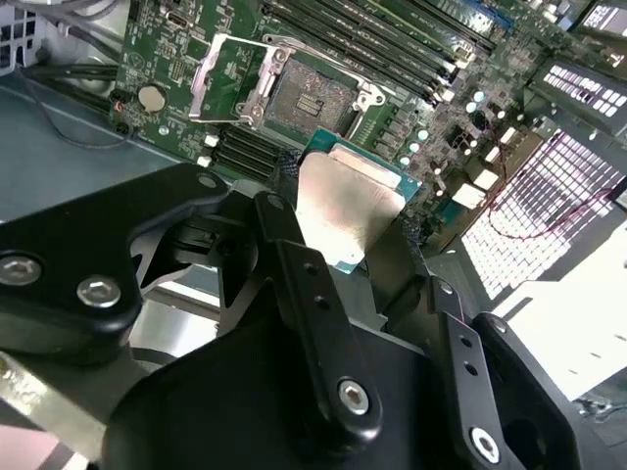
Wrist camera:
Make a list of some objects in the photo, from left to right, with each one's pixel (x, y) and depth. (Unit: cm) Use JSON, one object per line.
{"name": "metal CPU socket bracket", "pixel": [279, 48], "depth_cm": 27.7}
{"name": "black RAM slot", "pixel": [348, 27], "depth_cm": 27.3}
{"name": "black RAM slot", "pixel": [419, 89], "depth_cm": 29.6}
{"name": "green computer motherboard", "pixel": [427, 88], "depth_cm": 29.5}
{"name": "black RAM slot", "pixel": [435, 61], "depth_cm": 28.4}
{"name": "thin red wire", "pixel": [602, 192], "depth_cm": 22.3}

